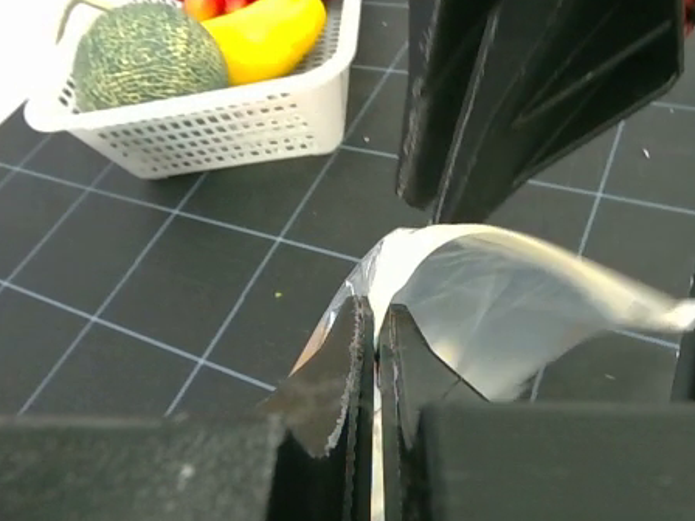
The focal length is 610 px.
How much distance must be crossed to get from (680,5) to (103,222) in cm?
49.5

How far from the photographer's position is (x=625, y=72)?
15.9 centimetres

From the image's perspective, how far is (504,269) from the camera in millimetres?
176

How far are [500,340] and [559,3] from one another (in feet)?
0.378

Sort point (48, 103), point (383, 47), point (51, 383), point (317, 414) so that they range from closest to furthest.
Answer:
point (317, 414)
point (51, 383)
point (48, 103)
point (383, 47)

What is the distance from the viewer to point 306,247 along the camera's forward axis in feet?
1.513

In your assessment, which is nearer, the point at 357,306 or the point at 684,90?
the point at 357,306

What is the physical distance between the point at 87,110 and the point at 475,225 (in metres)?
0.409

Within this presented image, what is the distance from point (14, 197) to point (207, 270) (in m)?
0.248

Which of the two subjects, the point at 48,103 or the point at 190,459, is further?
the point at 48,103

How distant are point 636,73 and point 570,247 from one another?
25.7cm

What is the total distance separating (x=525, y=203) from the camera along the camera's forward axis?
0.433 metres

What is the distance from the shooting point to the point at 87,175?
0.583m

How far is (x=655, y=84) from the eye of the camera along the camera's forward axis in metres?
0.159

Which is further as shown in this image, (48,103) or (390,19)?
(390,19)

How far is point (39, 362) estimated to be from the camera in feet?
1.515

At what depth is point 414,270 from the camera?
0.474 feet

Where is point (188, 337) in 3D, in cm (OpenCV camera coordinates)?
(-11.1, 5.4, 44.0)

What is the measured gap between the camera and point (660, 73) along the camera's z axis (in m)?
0.157

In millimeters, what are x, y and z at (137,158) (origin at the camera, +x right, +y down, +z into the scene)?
(-173, -84, 513)

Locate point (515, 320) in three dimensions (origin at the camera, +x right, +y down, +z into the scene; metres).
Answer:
(0.056, 0.020, 0.200)

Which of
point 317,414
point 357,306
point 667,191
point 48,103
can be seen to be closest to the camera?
point 317,414

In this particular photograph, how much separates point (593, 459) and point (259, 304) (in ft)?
1.364
